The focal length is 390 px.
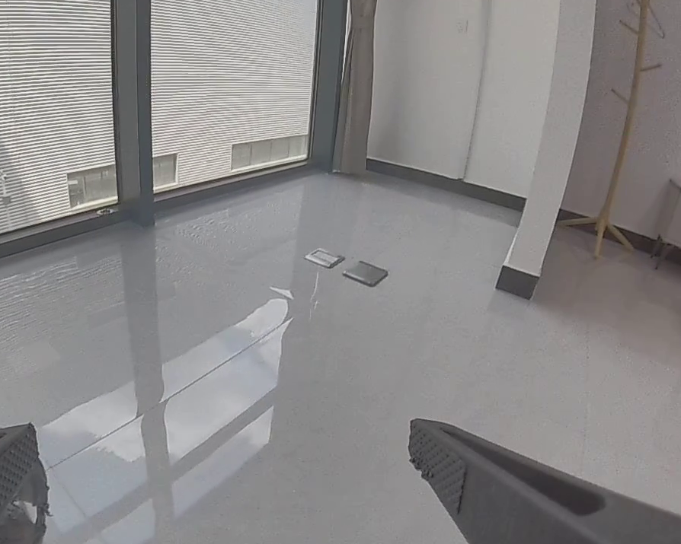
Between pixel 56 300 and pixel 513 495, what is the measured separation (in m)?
1.200

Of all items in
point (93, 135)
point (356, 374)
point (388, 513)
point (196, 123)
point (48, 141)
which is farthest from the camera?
point (196, 123)

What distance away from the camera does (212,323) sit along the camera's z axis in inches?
40.05

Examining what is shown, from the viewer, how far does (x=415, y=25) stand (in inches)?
90.71

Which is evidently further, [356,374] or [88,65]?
[88,65]

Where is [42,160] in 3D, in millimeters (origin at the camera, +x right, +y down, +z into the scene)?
(-1060, -400, 1119)

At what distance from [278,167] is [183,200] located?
2.620 ft

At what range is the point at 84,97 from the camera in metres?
1.180

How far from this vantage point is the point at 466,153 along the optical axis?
2512 mm

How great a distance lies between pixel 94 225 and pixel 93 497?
1144 mm

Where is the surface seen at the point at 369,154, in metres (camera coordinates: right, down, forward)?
(0.221, -0.811, 2.767)

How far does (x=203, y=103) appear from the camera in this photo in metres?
1.680

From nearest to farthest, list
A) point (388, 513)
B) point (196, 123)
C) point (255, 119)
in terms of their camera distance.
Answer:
point (388, 513) < point (196, 123) < point (255, 119)

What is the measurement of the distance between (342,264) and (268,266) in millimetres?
275

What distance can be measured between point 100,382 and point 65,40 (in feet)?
3.958

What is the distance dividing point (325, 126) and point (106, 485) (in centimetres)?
241.1

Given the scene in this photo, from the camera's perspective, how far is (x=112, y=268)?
114.4 centimetres

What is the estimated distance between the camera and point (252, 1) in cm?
171.8

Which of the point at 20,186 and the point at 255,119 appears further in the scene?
the point at 255,119

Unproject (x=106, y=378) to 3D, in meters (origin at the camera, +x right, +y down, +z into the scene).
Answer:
(-0.498, 0.248, 0.754)

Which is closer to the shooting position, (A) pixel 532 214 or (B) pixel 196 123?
(A) pixel 532 214

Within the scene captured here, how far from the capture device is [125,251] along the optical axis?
125.3cm

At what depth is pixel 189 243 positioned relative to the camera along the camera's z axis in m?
1.399
